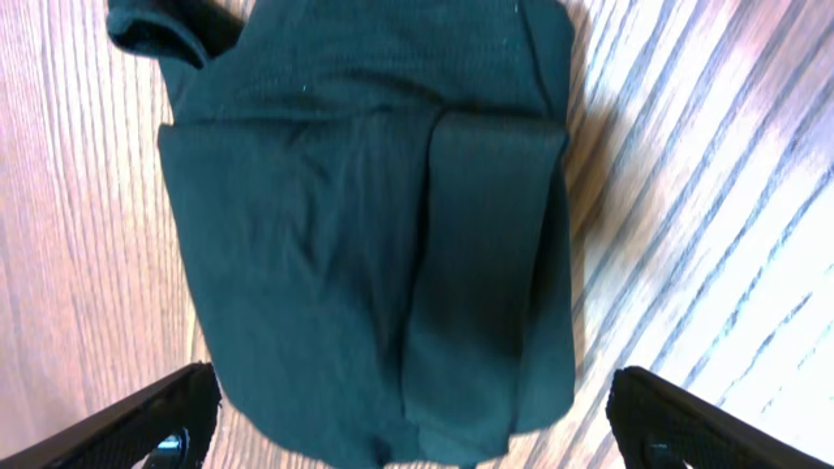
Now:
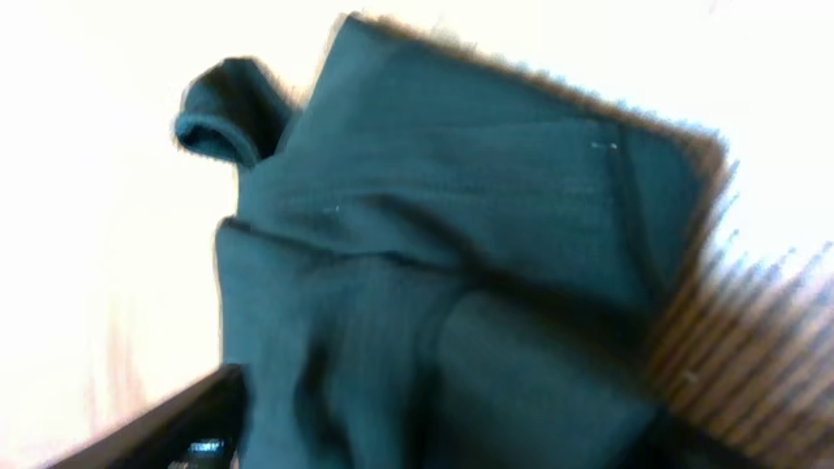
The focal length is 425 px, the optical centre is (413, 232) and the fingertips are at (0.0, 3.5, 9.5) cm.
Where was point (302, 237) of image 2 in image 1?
[277, 115]
